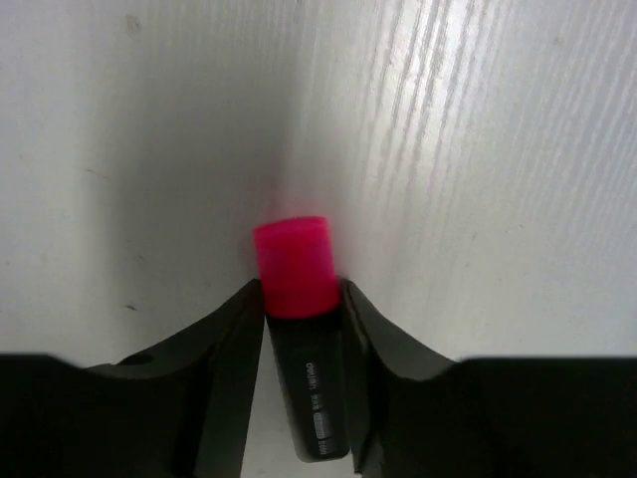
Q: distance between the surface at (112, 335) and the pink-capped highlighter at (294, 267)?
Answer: 0.085 m
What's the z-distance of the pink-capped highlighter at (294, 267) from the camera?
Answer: 0.129 m
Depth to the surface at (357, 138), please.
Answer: 0.129 m
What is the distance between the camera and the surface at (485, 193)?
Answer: 0.136 m
